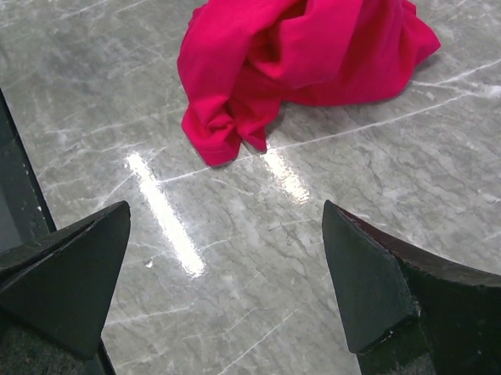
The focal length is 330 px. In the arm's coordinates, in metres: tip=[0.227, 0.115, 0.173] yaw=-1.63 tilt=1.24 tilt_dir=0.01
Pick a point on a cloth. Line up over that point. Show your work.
Cloth: at (307, 36)
Where the gripper would land: (269, 252)
Error right in the image ~ 0.045 m
Error up in the image ~ 0.146 m
Image right, in the arm's axes = (cos(yaw), sin(yaw)) = (cos(-1.63), sin(-1.63)) = (-0.059, -0.998)
Image up, in the arm's axes = (-sin(yaw), cos(yaw)) = (0.998, -0.059)
Move = error right * image right + error up * image up = 0.045 * (-0.059, -0.998) + 0.146 * (0.998, -0.059) = (0.143, -0.054) m
Goal = tip + move = (0.227, 0.115) + (0.143, -0.054) = (0.370, 0.061) m
Distance to move = sqrt(0.143**2 + (-0.054)**2) = 0.153 m
Lined up already (within 0.02 m)? 0.153 >= 0.02, so no
